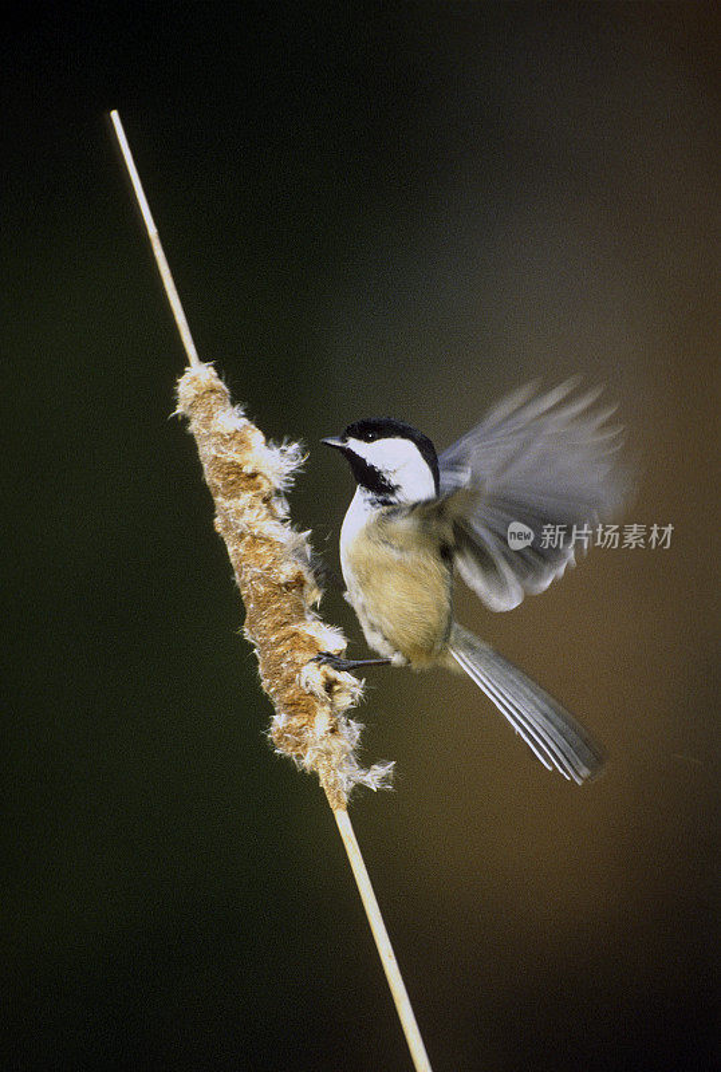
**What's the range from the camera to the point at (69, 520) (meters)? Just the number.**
0.534

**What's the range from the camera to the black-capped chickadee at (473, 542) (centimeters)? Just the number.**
40.2

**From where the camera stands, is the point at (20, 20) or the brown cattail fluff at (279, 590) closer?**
brown cattail fluff at (279, 590)

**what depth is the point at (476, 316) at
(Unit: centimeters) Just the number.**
51.4

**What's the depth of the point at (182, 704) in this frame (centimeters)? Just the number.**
55.3

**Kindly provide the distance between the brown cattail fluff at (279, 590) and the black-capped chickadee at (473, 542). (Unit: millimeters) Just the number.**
69

